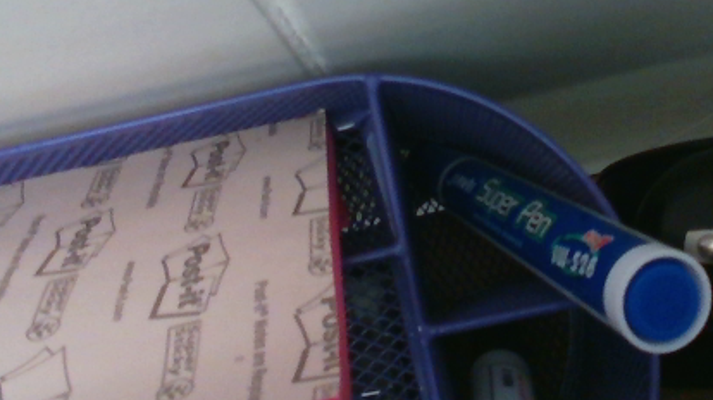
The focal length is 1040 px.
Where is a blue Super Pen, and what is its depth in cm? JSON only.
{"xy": [572, 252], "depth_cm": 19.8}
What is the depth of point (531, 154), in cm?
23.5
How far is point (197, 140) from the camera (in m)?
0.252
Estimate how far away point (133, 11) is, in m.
0.164
